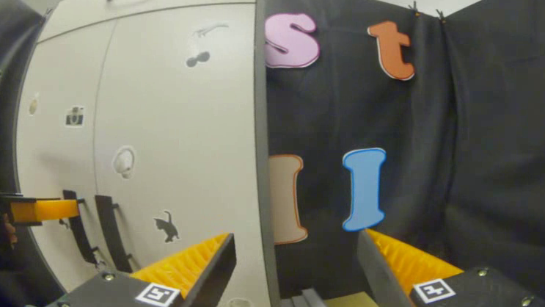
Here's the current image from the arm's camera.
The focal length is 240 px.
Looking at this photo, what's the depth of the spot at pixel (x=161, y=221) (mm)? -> I'd say 307 mm.
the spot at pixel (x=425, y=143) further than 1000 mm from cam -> no
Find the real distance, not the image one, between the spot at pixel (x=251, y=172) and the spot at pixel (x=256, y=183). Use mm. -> Estimated: 19 mm.
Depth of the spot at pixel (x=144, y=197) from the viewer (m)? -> Estimated at 0.303 m.
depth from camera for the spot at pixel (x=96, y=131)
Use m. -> 0.290 m.
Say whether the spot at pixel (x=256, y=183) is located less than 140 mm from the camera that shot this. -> no
